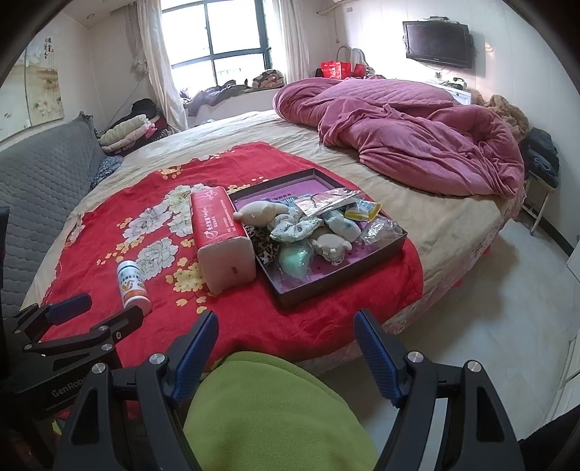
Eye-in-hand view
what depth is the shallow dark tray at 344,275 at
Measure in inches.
11.6 inches.
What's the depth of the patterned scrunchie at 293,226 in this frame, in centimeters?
Looks like 30.3 centimeters.
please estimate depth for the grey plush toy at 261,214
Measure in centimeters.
That's 29.7 centimeters.
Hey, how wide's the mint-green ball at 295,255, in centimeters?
Around 4.8 centimeters across.
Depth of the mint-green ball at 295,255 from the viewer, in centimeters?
That's 29.4 centimeters.
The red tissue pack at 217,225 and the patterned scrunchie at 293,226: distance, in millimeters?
About 107 millimeters.
